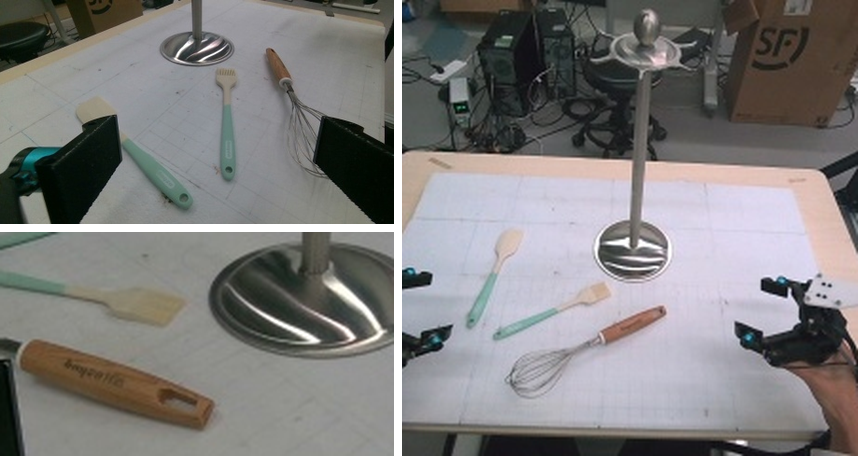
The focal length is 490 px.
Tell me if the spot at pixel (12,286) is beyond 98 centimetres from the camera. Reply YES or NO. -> NO
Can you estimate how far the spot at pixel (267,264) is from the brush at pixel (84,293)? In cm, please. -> Roughly 14.0 centimetres
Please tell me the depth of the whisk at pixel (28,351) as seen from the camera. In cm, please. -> Roughly 28.5 centimetres
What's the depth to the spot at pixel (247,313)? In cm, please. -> Roughly 32.4 centimetres
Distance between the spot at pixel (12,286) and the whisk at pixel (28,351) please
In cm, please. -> Roughly 13.4 centimetres
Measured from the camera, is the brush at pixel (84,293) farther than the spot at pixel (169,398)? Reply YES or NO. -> YES
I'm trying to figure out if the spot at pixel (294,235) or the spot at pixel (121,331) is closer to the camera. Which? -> The spot at pixel (121,331)
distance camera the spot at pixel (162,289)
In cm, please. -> Roughly 37.3 centimetres
